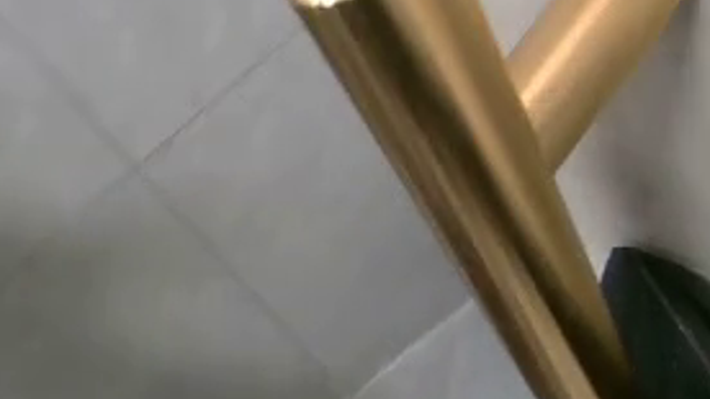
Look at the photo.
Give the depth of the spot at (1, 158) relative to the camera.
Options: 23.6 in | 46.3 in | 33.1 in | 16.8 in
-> 23.6 in
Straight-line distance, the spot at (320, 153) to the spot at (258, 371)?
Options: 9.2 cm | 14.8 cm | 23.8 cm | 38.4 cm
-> 23.8 cm
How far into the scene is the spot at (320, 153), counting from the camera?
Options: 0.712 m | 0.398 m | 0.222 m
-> 0.712 m
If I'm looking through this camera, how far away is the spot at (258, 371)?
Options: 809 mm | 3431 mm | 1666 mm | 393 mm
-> 809 mm
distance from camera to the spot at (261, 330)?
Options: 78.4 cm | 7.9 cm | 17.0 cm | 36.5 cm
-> 78.4 cm
